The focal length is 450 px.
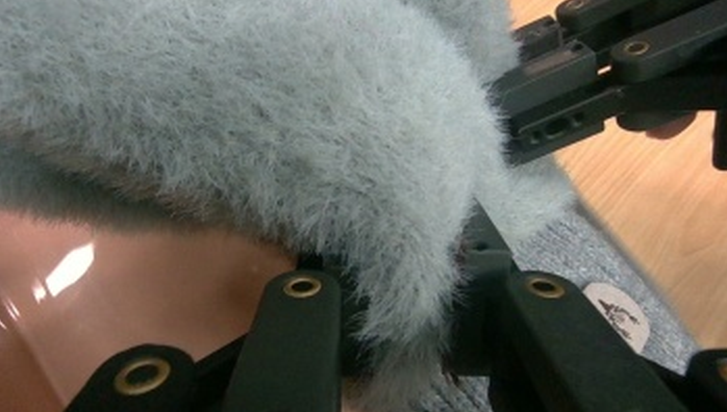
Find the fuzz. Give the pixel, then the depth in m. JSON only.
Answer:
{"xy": [403, 296], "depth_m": 0.078}

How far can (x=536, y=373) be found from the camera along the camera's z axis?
0.06m

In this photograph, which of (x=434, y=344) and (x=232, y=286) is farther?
(x=232, y=286)

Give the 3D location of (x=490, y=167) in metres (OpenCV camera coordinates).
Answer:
(0.027, -0.008, 0.098)

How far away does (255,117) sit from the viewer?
0.244ft

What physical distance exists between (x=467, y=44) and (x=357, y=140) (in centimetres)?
4.0

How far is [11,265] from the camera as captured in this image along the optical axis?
0.588ft

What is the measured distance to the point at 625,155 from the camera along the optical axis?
320 mm

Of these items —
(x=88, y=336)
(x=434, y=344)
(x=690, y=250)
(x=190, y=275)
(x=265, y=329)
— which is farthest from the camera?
(x=690, y=250)

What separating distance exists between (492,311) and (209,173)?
0.05 meters

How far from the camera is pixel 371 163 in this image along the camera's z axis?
0.07 m

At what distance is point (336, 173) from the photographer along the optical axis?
0.07 m

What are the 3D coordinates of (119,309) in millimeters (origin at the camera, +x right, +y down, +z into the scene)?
(-102, 43, 186)

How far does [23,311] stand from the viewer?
0.17 meters

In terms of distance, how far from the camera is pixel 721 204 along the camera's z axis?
0.33 m

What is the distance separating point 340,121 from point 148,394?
0.155 ft

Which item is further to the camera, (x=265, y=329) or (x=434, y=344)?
(x=434, y=344)

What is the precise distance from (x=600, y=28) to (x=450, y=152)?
3.13 inches
